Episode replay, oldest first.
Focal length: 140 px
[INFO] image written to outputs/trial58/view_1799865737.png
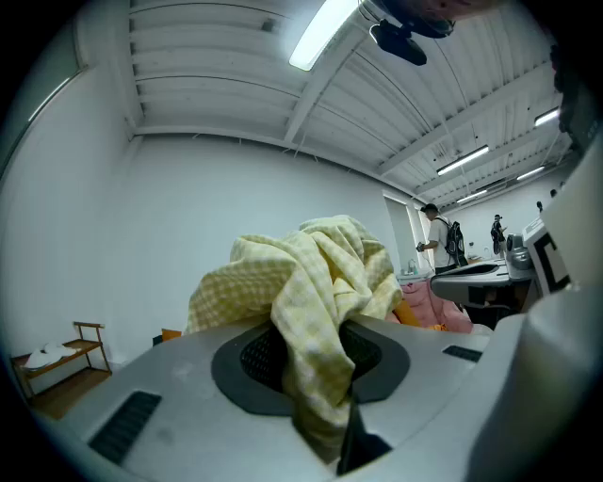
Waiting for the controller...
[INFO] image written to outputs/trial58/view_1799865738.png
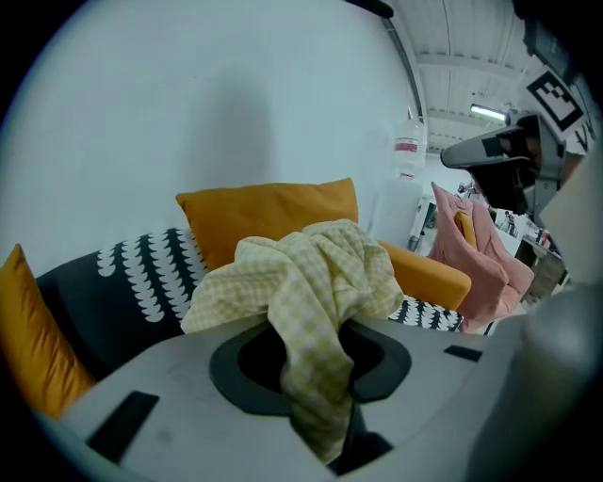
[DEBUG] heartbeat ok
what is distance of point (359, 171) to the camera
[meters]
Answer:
0.77 m
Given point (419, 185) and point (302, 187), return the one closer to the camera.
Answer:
Point (302, 187)
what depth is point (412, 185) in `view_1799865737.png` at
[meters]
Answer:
2.97 m
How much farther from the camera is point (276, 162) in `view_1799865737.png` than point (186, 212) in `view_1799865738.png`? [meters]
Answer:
1.34 m
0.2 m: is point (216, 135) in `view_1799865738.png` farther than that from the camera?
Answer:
Yes
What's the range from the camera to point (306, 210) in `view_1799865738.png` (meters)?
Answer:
0.33 m
